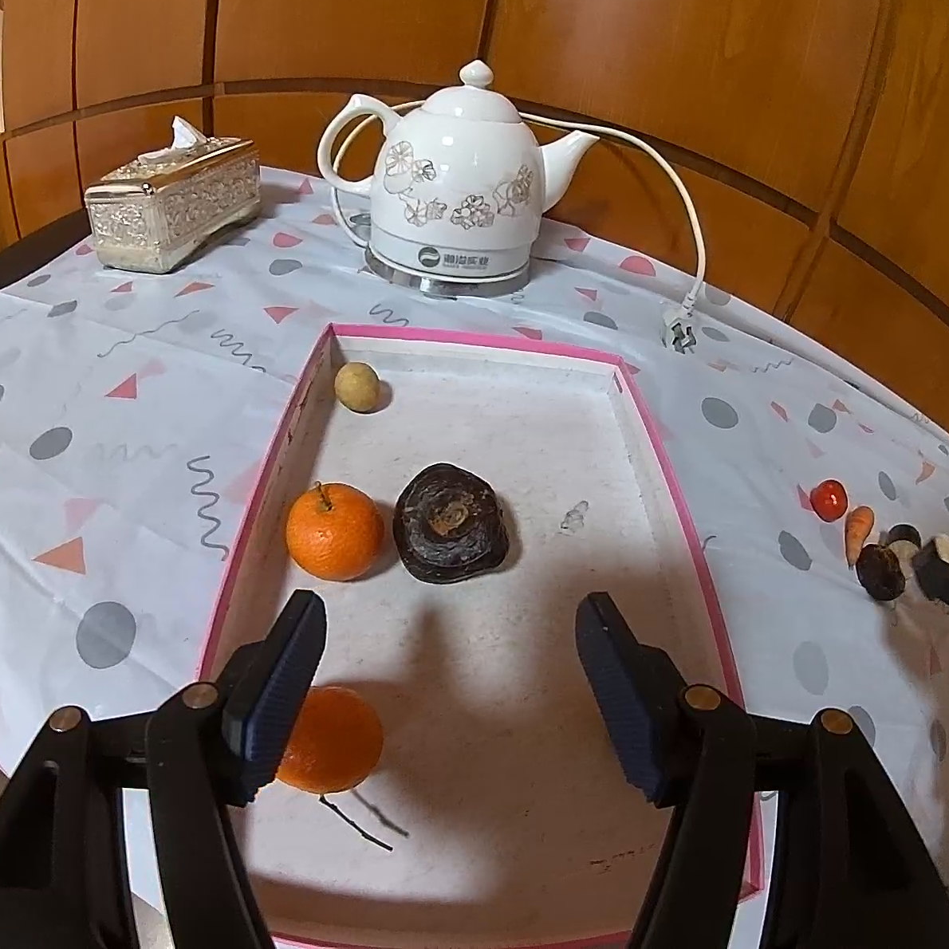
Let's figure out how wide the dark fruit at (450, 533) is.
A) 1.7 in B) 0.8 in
A

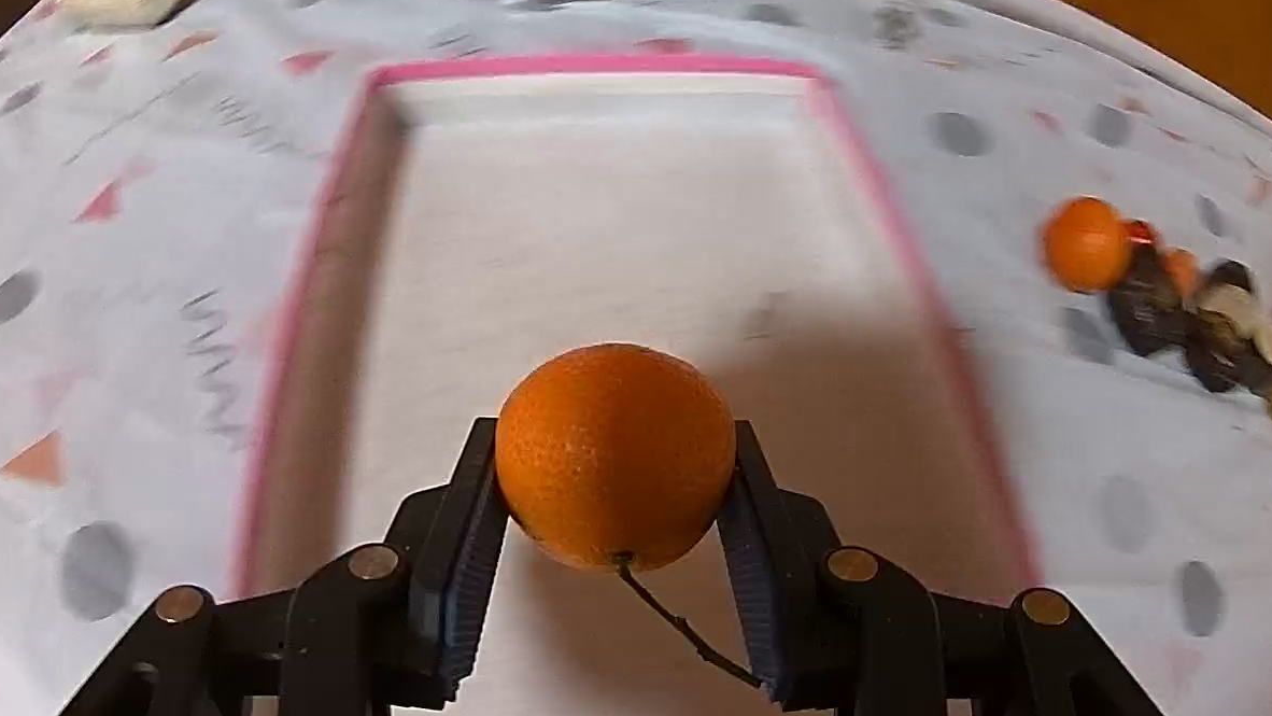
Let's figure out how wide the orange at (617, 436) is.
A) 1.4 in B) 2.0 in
A

